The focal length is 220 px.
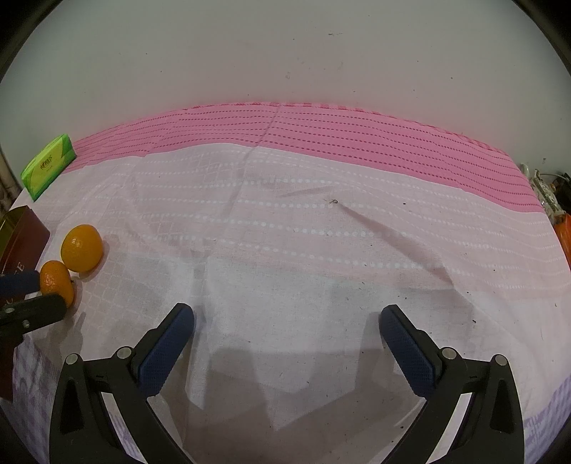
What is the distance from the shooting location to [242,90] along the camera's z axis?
0.895 feet

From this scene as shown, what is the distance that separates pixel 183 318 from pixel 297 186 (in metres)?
0.118

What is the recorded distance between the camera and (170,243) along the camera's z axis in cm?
13.6

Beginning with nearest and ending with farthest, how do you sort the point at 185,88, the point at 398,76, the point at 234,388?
1. the point at 234,388
2. the point at 398,76
3. the point at 185,88

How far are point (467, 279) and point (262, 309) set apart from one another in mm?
143

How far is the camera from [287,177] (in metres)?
0.167

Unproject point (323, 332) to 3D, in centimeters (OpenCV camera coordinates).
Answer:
(1.9, 4.6, 10.3)

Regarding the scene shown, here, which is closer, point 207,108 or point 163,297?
point 163,297

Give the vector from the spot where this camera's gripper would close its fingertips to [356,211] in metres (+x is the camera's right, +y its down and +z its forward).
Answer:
(0.046, -0.058, 0.013)

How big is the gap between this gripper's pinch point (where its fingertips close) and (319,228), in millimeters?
50

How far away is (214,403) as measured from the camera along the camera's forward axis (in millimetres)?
81

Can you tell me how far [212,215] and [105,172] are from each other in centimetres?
20.4

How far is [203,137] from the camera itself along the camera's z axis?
222mm

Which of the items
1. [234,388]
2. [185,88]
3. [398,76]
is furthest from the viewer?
[185,88]

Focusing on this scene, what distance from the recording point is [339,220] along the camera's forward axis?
0.141 meters

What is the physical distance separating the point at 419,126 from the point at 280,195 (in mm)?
265

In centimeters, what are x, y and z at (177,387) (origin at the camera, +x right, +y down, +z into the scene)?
(-5.6, 7.4, 8.4)

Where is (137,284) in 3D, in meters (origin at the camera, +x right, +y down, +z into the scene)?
(-0.097, 0.028, 0.118)

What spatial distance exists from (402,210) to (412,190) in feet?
0.116

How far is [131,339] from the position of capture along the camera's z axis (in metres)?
0.096

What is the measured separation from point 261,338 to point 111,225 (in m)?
0.162

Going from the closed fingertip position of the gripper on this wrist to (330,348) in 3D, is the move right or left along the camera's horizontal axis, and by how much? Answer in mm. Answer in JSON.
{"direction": "right", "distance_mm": 21}

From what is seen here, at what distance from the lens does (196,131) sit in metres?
0.236

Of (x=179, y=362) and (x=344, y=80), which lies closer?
(x=179, y=362)

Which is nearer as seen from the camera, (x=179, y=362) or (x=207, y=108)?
(x=179, y=362)

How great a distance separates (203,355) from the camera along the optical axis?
94 millimetres

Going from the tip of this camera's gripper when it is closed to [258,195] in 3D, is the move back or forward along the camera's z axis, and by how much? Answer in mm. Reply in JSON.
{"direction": "forward", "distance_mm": 28}
